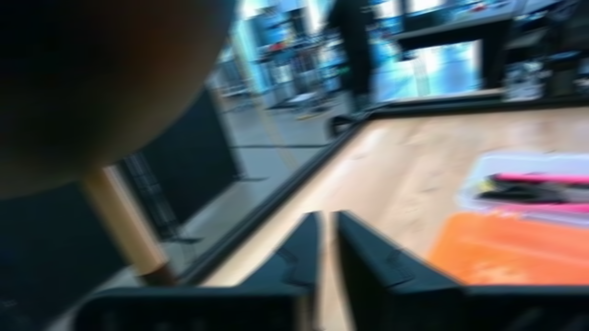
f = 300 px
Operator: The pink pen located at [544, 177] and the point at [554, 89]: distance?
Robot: about 329 mm
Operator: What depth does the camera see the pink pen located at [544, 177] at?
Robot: about 335 mm
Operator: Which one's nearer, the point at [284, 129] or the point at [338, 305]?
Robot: the point at [338, 305]
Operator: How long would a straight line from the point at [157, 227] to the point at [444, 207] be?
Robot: about 2188 mm
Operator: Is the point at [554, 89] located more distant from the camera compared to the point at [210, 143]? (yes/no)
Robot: no
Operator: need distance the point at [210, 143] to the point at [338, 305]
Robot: about 2422 mm
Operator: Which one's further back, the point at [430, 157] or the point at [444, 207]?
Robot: the point at [430, 157]
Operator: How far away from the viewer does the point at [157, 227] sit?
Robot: about 2162 mm
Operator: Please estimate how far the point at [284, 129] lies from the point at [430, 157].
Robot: about 3469 mm
